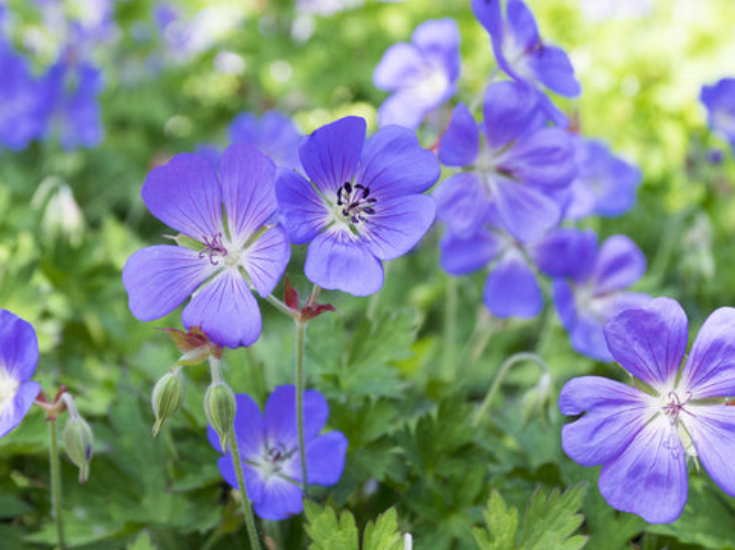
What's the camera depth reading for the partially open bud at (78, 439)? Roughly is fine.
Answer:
28 cm
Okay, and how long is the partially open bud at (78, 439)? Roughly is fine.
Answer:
2 cm
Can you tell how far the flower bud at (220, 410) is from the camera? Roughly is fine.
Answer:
27 cm
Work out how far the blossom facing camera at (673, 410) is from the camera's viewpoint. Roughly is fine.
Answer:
27 cm
